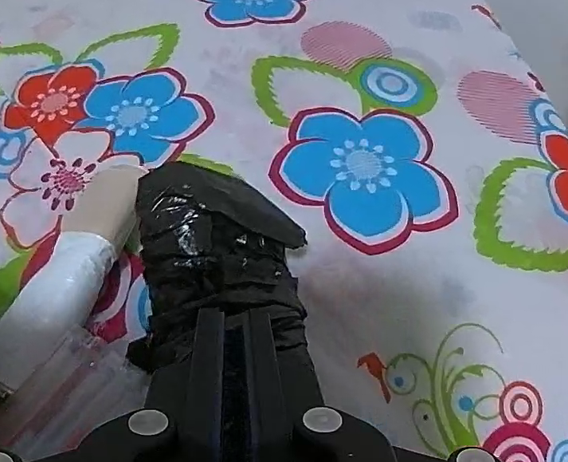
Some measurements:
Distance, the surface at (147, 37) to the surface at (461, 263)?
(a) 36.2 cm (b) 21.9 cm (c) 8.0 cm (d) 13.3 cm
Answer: (b)
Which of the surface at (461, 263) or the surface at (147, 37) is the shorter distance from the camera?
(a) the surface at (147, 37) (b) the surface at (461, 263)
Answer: (b)
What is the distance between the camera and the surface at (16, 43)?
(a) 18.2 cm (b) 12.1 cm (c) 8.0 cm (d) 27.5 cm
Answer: (d)
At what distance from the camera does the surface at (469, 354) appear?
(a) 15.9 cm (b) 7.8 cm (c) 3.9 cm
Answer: (a)
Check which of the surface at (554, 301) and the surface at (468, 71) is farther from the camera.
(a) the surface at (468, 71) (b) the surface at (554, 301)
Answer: (a)
